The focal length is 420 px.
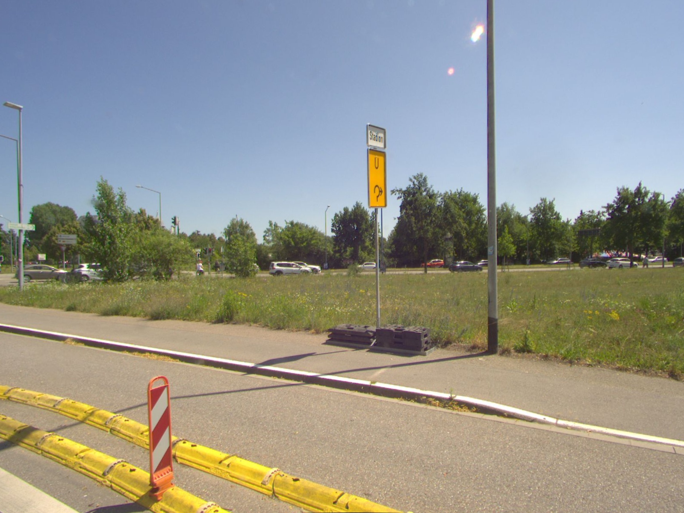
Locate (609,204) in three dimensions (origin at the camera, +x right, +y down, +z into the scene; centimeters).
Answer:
(3549, -663, 5500)

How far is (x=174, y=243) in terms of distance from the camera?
90.4 ft

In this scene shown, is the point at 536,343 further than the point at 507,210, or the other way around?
the point at 507,210

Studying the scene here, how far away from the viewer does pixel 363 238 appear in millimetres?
71561

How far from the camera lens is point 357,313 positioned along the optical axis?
891 cm

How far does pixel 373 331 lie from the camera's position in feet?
23.2

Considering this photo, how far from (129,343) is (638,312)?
1111 cm

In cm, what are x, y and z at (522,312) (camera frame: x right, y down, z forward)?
(448, 134, 1030)

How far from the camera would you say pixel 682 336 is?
697 cm

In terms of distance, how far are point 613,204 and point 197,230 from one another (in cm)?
5645

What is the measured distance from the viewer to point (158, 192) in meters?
51.1

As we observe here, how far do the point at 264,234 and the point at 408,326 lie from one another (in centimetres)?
6558

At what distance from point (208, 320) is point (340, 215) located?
6202cm

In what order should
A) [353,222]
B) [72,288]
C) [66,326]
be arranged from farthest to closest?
[353,222] > [72,288] > [66,326]

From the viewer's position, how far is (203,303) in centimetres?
1083

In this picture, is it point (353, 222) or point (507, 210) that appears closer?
point (353, 222)

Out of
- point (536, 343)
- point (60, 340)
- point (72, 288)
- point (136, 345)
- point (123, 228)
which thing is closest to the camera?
point (536, 343)

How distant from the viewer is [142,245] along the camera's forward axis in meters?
25.5

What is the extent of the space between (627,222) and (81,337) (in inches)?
2356

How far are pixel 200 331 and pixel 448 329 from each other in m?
5.08

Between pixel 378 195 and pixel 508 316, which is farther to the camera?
pixel 508 316

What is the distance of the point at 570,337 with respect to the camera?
6896 mm

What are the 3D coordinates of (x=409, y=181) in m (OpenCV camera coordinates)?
(7.47, -7.96, 46.31)
